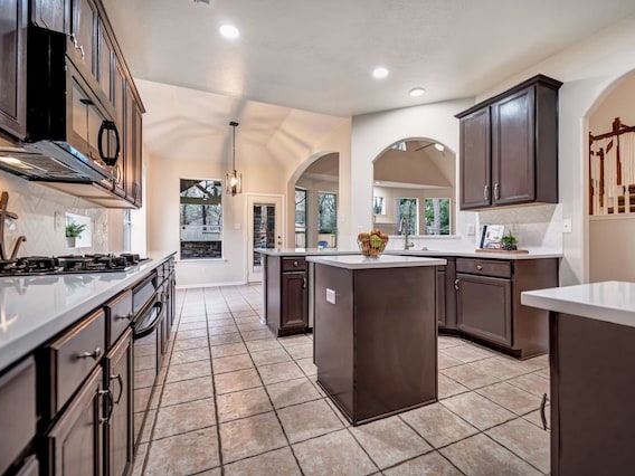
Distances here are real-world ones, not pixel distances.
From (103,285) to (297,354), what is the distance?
2034 millimetres

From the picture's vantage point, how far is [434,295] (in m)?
1.98

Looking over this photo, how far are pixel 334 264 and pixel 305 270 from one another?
1506 mm

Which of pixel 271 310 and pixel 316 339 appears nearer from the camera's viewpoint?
pixel 316 339

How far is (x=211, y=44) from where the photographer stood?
2784mm

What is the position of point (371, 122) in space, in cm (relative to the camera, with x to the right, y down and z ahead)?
(76, -160, 440)

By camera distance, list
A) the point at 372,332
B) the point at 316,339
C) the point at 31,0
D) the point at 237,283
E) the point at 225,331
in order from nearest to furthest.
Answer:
1. the point at 31,0
2. the point at 372,332
3. the point at 316,339
4. the point at 225,331
5. the point at 237,283

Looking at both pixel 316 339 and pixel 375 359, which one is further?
pixel 316 339

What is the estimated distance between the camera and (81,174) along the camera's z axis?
1862 millimetres

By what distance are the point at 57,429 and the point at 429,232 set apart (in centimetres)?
948

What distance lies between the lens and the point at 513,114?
114 inches

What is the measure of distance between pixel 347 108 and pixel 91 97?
10.5 ft

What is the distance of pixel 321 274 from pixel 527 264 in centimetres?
180

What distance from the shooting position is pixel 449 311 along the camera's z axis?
324cm

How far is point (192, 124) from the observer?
18.6 ft

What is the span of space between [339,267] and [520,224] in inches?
91.0

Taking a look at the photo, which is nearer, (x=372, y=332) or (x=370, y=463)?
(x=370, y=463)

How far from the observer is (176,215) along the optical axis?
21.6ft

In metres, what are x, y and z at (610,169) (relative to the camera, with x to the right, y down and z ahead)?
(3.95, -0.92, 4.14)

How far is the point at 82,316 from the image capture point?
0.87 meters

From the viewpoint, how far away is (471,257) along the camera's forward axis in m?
3.02

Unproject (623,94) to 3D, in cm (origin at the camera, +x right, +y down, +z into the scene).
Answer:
(442, -207, 444)

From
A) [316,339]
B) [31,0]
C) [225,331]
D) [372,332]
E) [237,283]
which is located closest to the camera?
[31,0]
